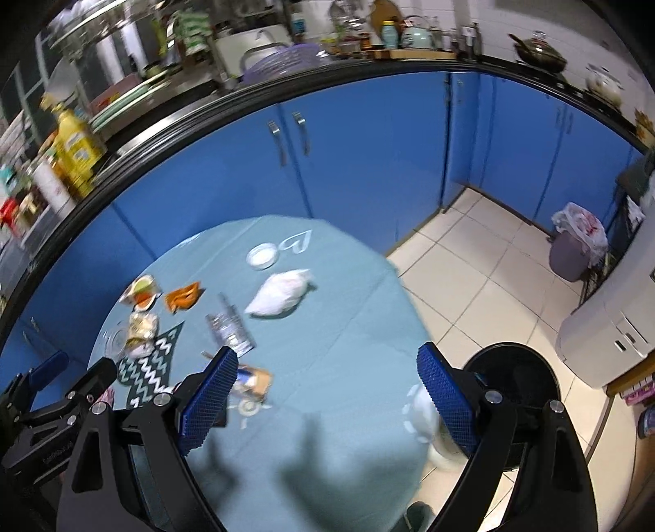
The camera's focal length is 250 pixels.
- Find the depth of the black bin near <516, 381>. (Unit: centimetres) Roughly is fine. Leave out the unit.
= 37
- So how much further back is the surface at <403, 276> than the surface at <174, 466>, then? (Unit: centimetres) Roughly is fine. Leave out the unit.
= 96
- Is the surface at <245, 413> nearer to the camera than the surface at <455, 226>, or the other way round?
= surface at <245, 413>
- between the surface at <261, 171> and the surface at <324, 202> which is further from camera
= surface at <324, 202>
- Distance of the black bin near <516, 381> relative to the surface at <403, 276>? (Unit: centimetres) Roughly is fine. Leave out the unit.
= 67
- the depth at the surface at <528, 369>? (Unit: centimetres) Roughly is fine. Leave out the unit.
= 33
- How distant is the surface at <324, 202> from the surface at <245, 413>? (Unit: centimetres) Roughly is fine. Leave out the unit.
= 56
